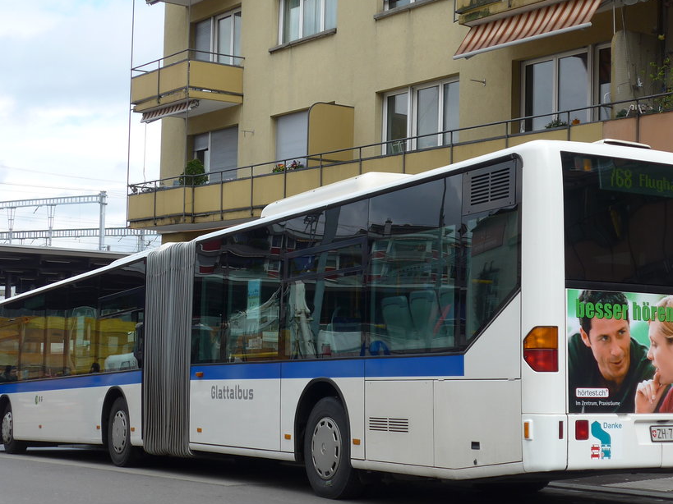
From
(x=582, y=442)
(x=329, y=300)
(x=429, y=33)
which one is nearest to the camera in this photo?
(x=582, y=442)

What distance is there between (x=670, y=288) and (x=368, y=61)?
16.4 metres

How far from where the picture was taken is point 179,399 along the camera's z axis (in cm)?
1487

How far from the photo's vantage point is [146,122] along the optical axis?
31350mm

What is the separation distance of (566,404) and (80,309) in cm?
1122

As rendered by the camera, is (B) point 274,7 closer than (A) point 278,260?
No

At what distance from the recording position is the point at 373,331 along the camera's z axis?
10.8 m

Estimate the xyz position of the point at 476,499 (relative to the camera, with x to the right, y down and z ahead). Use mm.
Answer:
(1394, 2473, 11702)

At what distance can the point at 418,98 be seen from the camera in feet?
79.2

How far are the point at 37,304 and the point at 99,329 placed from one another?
3.26 m

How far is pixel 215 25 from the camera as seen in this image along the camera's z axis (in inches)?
1224

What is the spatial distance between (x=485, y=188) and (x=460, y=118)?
43.7 feet

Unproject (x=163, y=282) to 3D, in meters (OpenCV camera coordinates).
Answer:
(-2.29, 0.41, 15.60)

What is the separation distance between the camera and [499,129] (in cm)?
2151

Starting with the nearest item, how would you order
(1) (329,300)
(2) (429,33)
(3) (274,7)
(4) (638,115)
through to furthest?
1. (1) (329,300)
2. (4) (638,115)
3. (2) (429,33)
4. (3) (274,7)

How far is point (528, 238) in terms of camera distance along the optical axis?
8810 millimetres

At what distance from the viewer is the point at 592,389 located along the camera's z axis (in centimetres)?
880

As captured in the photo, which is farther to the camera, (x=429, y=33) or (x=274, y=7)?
(x=274, y=7)

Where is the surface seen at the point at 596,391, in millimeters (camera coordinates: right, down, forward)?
(1960, 1052, 8824)

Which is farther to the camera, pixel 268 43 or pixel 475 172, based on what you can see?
pixel 268 43

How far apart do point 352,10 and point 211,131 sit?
6.88 meters

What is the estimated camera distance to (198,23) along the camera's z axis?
31842mm

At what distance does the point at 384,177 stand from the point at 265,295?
227cm
